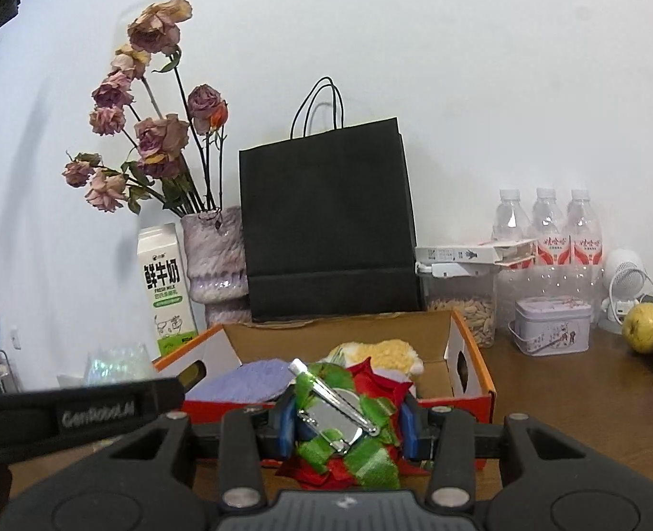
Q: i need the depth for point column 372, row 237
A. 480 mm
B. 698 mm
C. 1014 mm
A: A
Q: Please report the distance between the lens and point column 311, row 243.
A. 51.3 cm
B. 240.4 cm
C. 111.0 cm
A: A
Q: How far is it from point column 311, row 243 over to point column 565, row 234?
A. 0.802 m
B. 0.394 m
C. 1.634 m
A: B
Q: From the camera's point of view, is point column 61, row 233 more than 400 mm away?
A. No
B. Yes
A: B
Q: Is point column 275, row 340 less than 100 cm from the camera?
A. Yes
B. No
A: A
